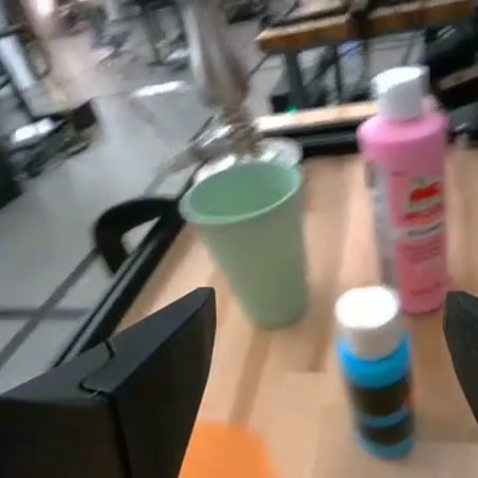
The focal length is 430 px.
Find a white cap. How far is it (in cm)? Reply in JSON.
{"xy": [367, 310], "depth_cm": 18.5}
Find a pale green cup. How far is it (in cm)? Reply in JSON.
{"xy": [237, 203], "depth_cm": 32.7}
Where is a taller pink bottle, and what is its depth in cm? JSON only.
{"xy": [402, 137], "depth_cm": 23.7}
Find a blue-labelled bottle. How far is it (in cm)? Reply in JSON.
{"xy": [373, 343], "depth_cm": 18.2}
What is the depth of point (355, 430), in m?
0.247
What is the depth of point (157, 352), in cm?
7.3
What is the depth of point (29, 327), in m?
1.822
